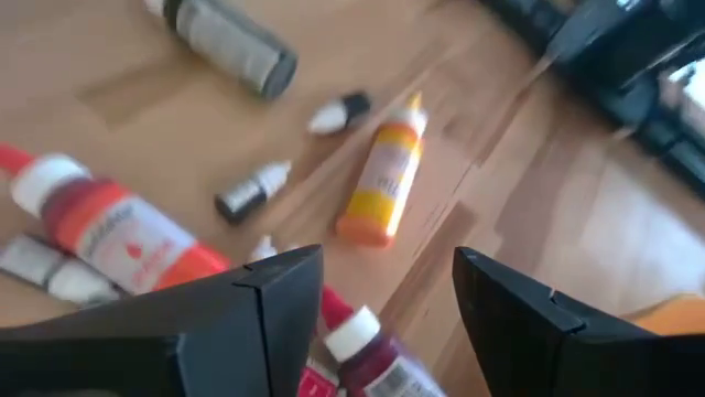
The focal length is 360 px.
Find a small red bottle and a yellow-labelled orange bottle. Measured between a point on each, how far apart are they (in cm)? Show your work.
Small red bottle: pixel (104, 224), depth ≈ 14.9 cm
Yellow-labelled orange bottle: pixel (368, 222), depth ≈ 19.4 cm
Difference across the image ≈ 11.3 cm
Depth difference = 19.4 − 14.9 = 4.5 cm
Distance = √(difference across the image² + depth difference²) = √(11.3² + 4.5²) = 12.2 cm
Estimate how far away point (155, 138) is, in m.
0.204
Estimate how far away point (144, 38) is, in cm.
22.7
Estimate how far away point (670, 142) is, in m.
0.363
